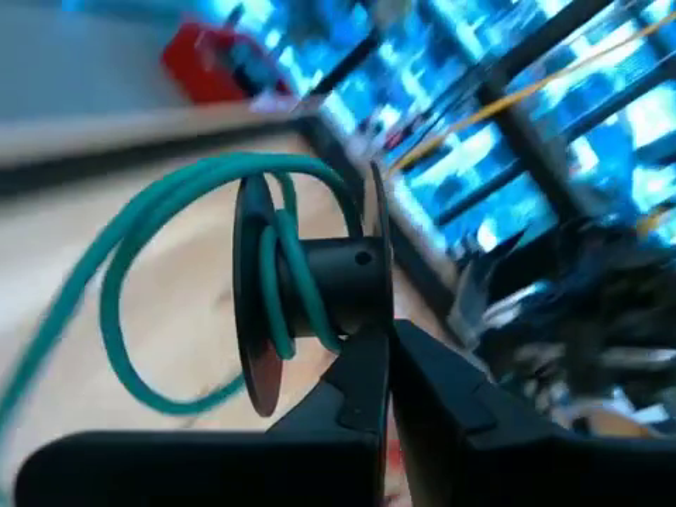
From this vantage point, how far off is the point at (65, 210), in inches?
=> Its depth is about 10.1 inches.
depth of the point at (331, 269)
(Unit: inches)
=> Estimated at 4.6 inches.
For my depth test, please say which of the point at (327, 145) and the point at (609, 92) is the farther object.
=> That would be the point at (609, 92).
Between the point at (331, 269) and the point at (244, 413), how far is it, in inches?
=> Estimated: 7.6 inches.
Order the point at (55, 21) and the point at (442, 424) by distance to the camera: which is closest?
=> The closer one is the point at (442, 424).
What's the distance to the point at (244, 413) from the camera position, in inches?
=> Depth: 10.8 inches.
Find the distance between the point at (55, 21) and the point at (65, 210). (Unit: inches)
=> About 69.6 inches apart.
